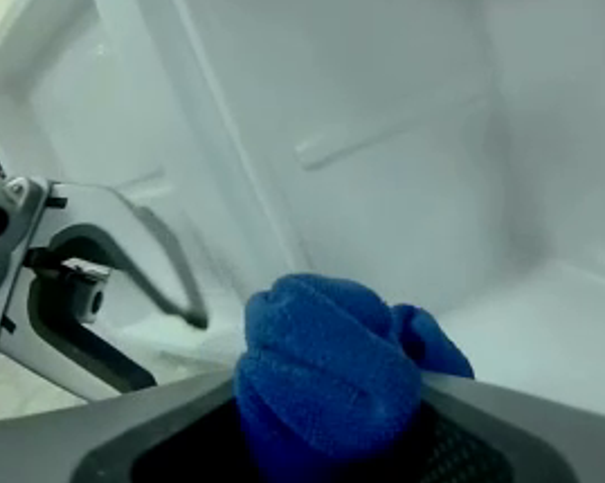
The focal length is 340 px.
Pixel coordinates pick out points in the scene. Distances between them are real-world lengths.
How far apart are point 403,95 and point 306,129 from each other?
6.2cm

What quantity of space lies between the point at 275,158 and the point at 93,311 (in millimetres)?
139

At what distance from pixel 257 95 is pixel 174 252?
0.290 ft

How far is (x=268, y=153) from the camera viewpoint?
0.541ft

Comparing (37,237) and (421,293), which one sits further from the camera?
(421,293)

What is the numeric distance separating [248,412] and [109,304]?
37.1cm

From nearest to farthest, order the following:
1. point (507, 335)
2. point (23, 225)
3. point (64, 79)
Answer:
point (23, 225)
point (507, 335)
point (64, 79)

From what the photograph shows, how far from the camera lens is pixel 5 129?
272 mm

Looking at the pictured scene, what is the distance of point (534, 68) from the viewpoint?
0.161m

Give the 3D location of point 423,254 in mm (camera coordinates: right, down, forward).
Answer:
(79, 9, 213)

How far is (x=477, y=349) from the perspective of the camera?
197mm

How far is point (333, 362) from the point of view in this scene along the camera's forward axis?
84 mm

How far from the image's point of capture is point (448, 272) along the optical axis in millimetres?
223

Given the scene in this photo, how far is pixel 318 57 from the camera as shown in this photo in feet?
0.511

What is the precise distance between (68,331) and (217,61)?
15.8 centimetres

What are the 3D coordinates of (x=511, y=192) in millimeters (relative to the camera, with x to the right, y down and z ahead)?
(151, -34, 219)

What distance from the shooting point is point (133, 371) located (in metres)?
0.161

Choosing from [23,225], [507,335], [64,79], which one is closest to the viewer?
[23,225]

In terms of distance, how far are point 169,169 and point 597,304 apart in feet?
0.904

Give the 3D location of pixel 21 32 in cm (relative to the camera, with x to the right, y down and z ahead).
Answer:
(-21.4, -15.1, 18.6)

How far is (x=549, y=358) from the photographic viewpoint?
17.0 cm

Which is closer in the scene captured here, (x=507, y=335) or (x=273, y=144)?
(x=273, y=144)

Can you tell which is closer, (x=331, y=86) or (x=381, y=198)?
(x=331, y=86)
